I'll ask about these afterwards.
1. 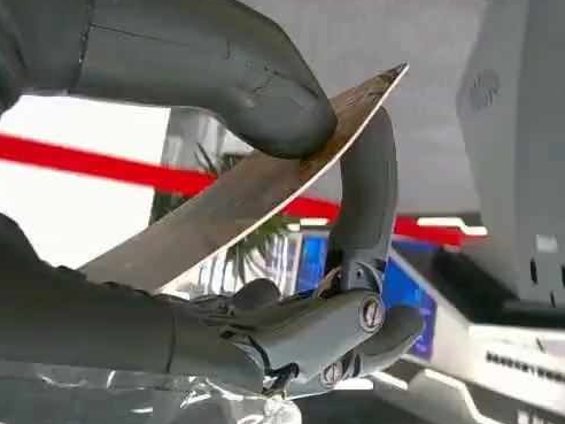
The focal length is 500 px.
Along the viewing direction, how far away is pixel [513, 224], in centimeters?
98.5 centimeters

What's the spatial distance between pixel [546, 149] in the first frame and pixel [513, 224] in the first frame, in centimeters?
21.6 centimeters

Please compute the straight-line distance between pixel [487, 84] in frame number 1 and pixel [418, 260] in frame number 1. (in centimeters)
44.2 centimeters

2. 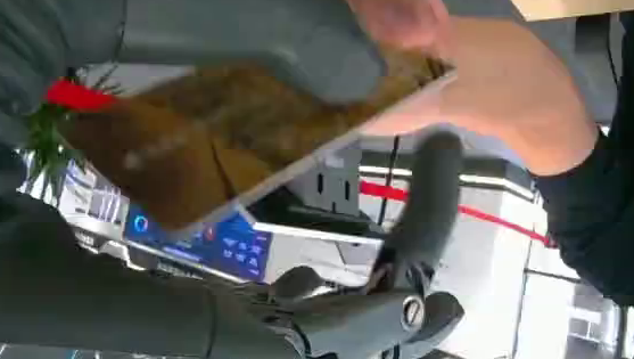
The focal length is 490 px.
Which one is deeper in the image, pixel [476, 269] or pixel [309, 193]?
Pixel [476, 269]

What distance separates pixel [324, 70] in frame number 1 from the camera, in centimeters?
250.7 centimeters

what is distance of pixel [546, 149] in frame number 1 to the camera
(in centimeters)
106.5 centimeters

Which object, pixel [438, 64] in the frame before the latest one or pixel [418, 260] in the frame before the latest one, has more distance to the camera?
Pixel [438, 64] in the frame before the latest one

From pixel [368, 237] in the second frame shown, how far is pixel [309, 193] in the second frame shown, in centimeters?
22.5 centimeters

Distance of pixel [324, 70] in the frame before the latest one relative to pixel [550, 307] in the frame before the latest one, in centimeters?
181.4 centimeters

